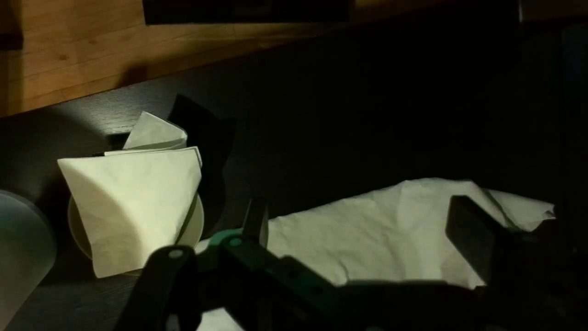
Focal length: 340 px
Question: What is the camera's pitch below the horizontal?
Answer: About 76°.

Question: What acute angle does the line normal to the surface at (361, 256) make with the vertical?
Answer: About 2°.

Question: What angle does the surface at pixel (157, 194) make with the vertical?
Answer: About 74°.

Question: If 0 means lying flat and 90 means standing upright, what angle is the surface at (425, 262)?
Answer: About 29°.

